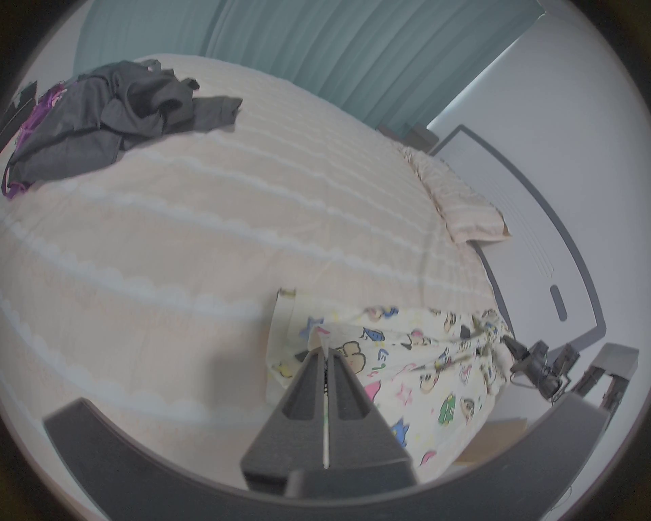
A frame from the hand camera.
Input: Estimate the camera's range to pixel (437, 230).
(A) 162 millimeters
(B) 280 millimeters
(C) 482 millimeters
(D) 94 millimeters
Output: (C) 482 millimeters
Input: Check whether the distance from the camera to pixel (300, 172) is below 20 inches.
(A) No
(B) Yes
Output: (B) Yes
